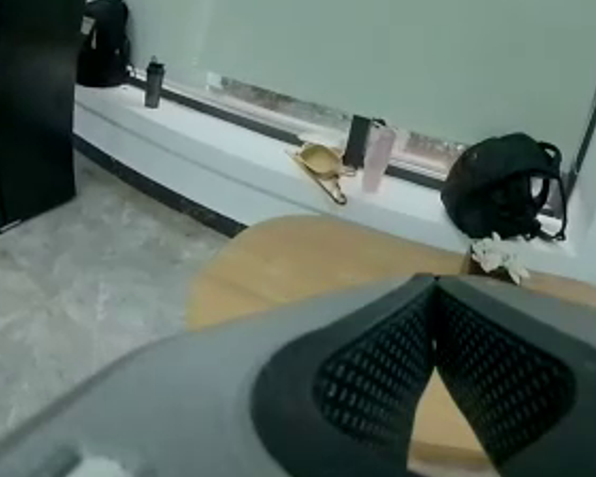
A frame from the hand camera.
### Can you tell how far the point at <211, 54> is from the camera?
around 1358 millimetres

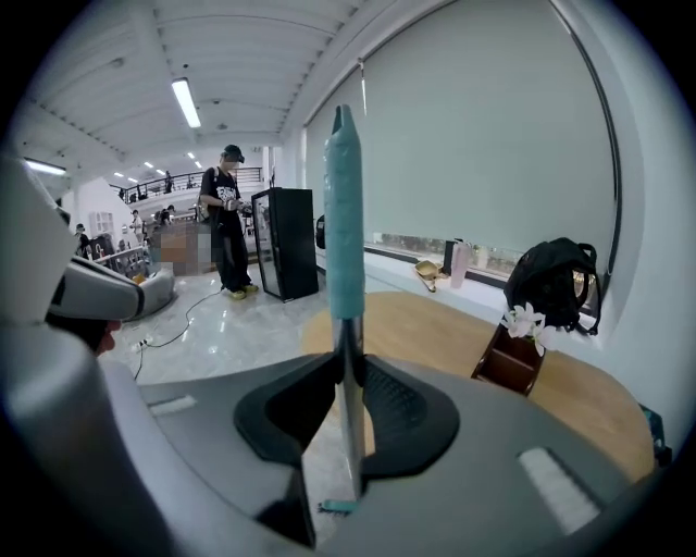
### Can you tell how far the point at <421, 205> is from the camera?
around 1026 millimetres

